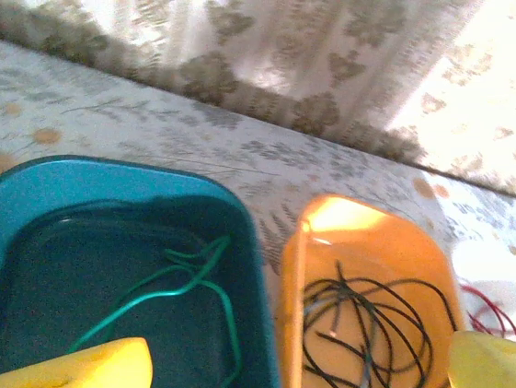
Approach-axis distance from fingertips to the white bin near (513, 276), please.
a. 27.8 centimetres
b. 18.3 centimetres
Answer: a.
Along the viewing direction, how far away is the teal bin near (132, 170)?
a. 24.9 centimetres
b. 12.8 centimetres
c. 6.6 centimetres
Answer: a.
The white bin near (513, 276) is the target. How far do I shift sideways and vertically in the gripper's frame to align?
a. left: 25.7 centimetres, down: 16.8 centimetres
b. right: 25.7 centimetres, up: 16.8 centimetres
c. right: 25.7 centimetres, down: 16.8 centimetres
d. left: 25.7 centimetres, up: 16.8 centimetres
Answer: c.
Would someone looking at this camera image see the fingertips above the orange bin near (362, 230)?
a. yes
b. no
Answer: b.
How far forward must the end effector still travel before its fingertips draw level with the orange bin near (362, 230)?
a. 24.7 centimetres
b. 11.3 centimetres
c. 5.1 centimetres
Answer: a.
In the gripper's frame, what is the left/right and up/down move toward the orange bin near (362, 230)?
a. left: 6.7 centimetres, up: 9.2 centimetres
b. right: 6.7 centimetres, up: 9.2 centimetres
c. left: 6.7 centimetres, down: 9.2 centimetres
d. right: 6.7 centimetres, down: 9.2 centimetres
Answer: d.
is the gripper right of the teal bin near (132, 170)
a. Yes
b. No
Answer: a.
